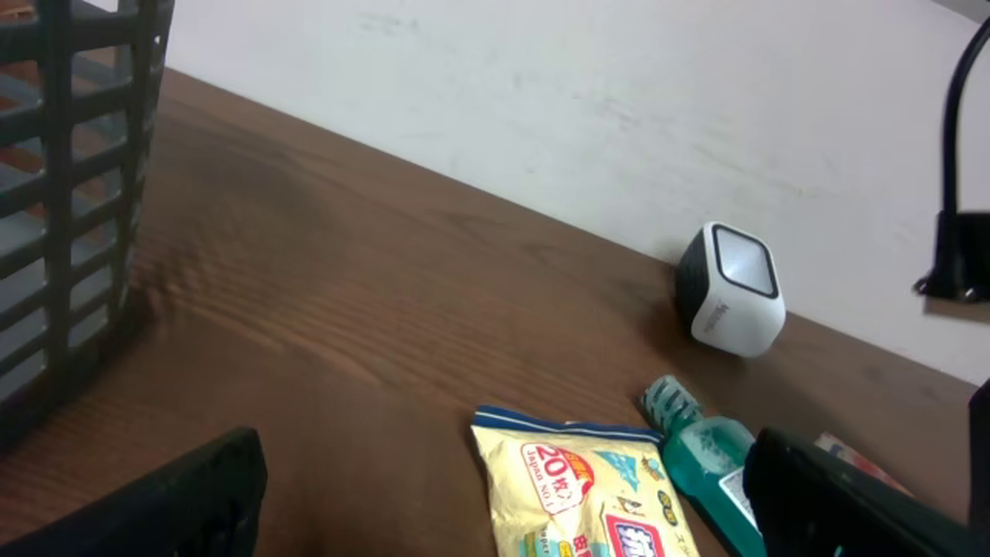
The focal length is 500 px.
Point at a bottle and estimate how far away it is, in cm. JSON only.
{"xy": [709, 441], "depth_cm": 32.4}
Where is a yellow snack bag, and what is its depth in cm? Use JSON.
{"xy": [582, 497], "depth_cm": 25.6}
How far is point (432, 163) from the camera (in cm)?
60.0
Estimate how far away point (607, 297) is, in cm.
50.7
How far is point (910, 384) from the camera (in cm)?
60.9
